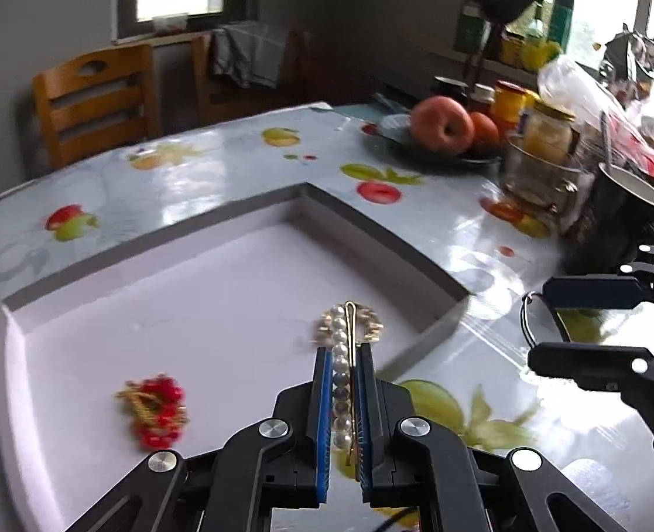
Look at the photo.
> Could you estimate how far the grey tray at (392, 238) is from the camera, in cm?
About 28.0 centimeters.
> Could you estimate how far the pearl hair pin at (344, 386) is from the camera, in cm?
About 12.4 centimeters.
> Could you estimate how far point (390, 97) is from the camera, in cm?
About 70.7 centimeters.
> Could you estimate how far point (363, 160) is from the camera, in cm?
About 48.6 centimeters.
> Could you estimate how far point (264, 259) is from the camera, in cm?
About 29.9 centimeters.
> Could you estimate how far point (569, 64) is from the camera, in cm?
About 39.6 centimeters.
